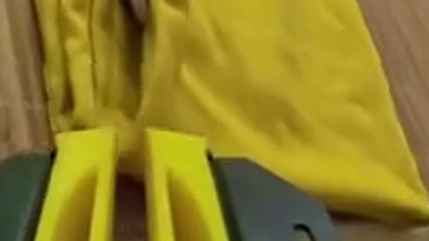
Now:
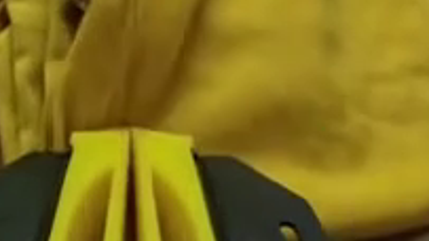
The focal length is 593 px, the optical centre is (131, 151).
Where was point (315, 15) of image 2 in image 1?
[281, 39]
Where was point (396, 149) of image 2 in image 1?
[333, 148]
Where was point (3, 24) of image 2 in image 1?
out of view
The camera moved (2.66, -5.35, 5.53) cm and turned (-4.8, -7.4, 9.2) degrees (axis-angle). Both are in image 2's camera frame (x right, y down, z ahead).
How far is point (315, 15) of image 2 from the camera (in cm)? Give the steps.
In image 1: (281, 39)
Lens distortion: too large to triangulate
Depth by eye ≈ 28.4 cm
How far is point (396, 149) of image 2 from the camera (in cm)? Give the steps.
In image 1: (333, 148)
Lens distortion: too large to triangulate
Depth by eye ≈ 27.4 cm
